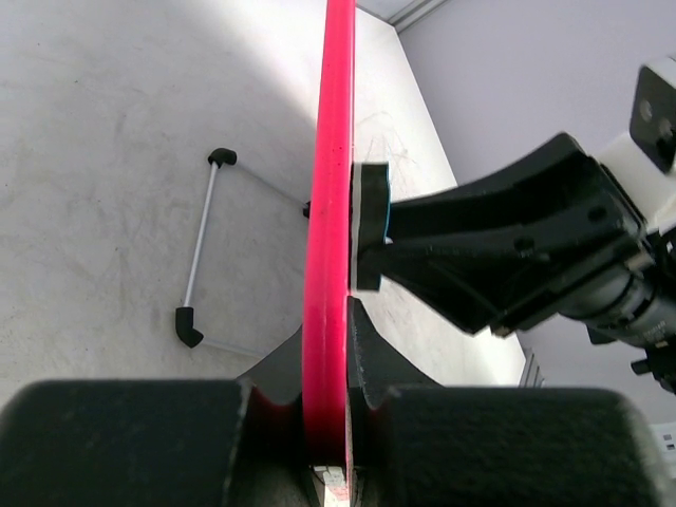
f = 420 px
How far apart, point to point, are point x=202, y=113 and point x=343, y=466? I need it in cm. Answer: 31.7 centimetres
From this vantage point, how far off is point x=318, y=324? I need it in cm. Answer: 7.2 centimetres
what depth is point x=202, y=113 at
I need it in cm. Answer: 32.7 centimetres
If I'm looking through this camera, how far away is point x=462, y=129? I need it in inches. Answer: 32.5 inches
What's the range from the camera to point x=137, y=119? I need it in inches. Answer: 10.9 inches
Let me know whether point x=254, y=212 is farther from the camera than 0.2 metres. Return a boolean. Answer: True
